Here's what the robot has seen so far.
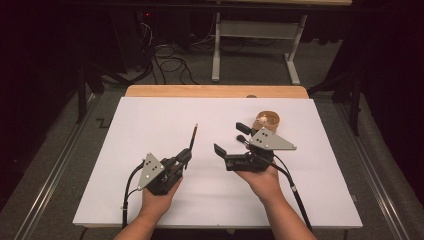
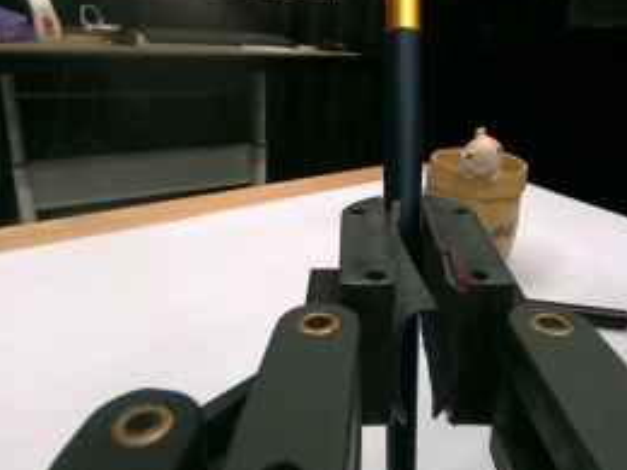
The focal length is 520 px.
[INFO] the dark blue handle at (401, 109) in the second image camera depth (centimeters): 8.9
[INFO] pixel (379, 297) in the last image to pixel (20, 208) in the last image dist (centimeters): 169.7
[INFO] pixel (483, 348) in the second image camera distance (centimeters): 6.9
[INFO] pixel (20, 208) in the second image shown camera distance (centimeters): 154.1
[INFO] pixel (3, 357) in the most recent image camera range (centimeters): 27.9
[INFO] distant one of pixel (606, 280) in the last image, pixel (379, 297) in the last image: pixel (606, 280) in the last image
